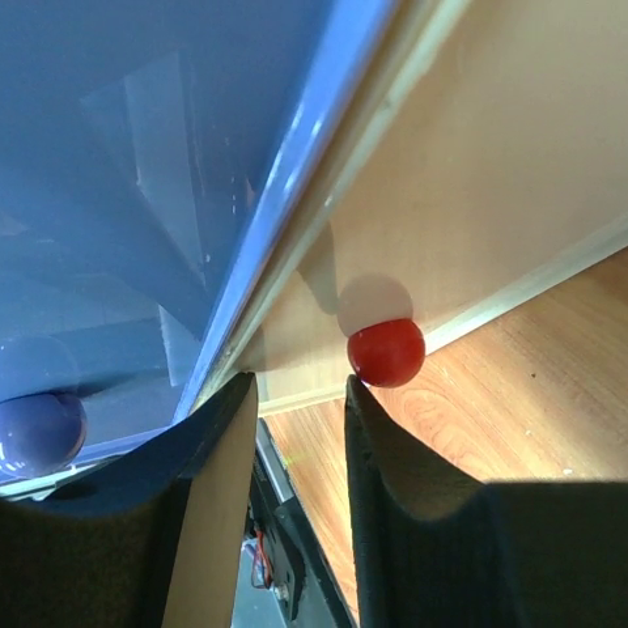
the small red knob depth estimate (centimeters) ... 14
the small red knob horizontal side vs hand ... right
